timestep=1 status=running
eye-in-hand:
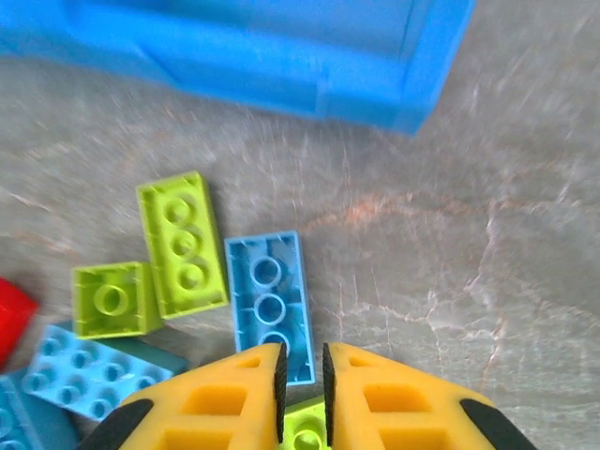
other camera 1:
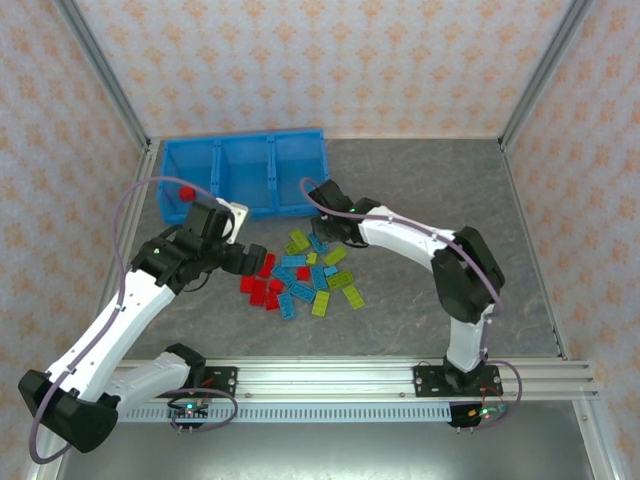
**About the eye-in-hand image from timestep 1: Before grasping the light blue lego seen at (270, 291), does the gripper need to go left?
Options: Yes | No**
Yes

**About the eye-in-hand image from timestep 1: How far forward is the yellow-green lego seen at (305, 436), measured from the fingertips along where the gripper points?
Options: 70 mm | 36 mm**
36 mm

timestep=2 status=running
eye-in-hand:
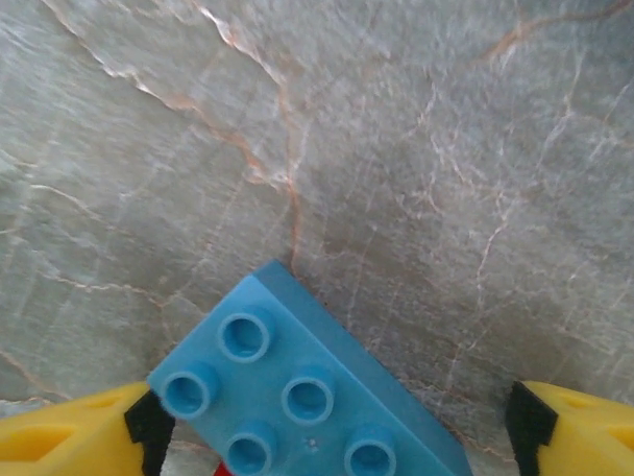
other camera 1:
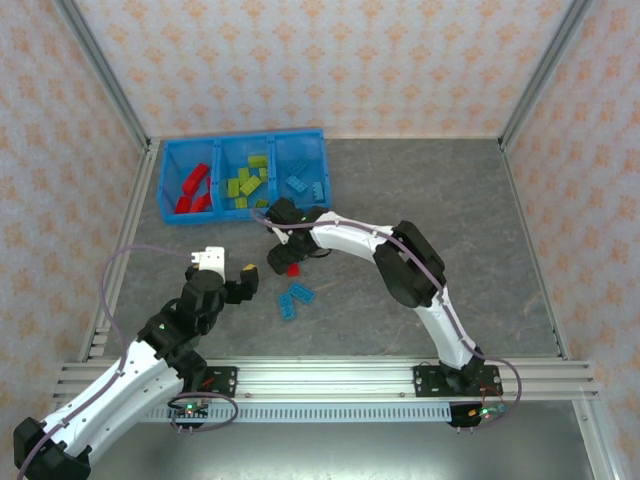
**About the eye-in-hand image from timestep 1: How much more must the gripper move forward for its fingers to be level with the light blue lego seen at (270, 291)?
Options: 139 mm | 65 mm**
65 mm

